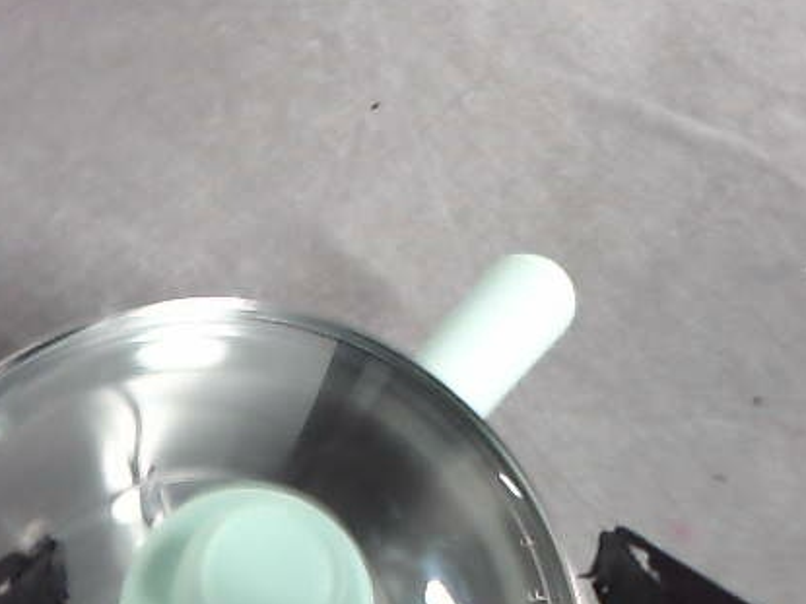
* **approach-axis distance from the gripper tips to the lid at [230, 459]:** 9.0 centimeters
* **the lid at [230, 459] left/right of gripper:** left
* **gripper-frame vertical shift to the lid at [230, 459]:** down by 3.1 centimeters
